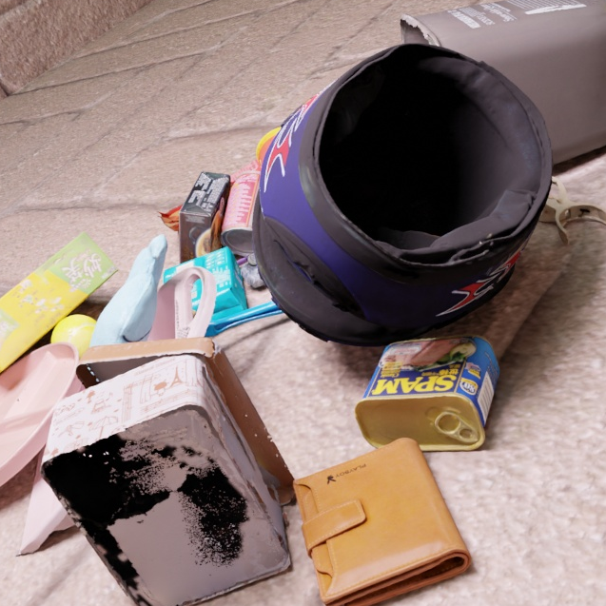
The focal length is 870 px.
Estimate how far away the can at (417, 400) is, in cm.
71.6
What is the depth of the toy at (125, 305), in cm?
83.1
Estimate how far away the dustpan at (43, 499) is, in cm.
85.8
